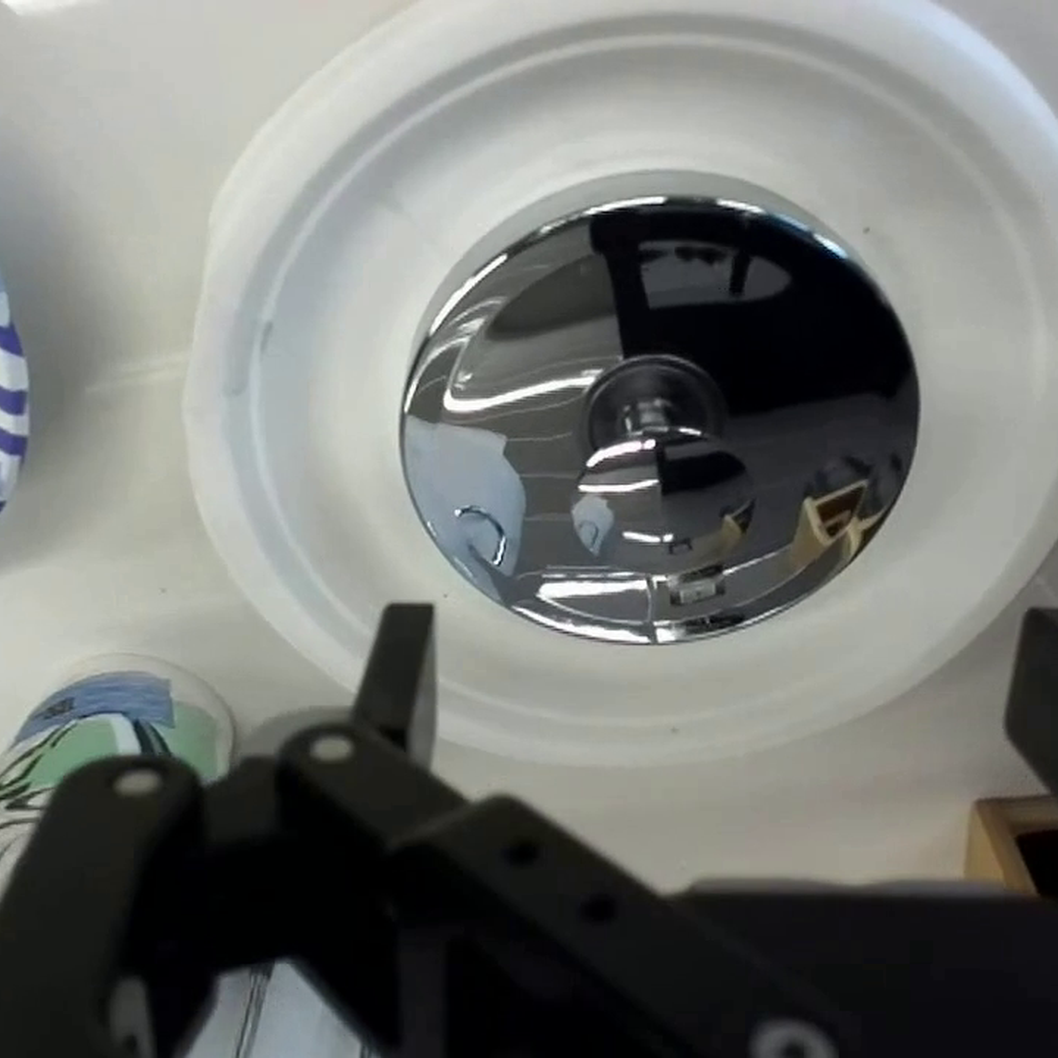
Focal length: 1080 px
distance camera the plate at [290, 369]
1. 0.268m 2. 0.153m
1.
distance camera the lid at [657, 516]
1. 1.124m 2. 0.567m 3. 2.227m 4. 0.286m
4.
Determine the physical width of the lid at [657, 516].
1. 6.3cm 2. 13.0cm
2.
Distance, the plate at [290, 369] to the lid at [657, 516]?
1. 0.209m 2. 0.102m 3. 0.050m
2.
